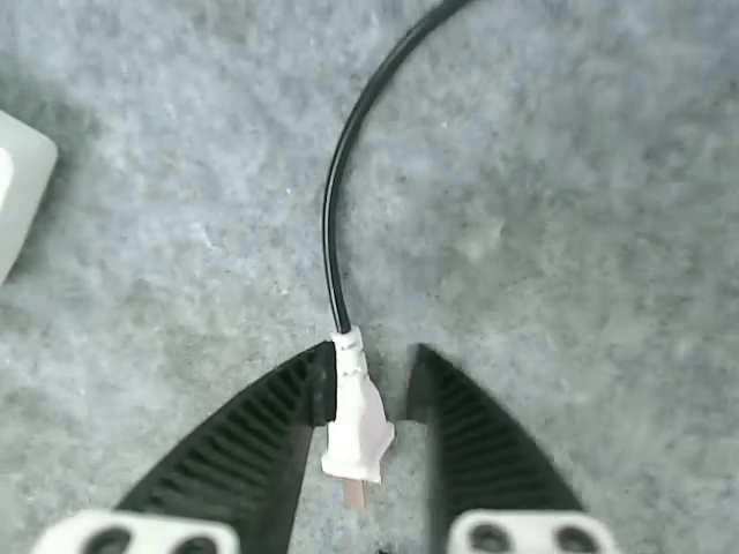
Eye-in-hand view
Operator: Work out how far the white two-prong plug at <355, 419> is from the camera's viewpoint. [cm] Roughly is fine. Return JSON.
Robot: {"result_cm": 14}
Operator: At what distance from the camera does the surface at <655, 185> appear? [cm] Roughly is fine. Return JSON.
Robot: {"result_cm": 13}
Operator: Could you check if the surface at <319, 188> is closer to the camera than 30 centimeters? Return JSON.
Robot: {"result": true}
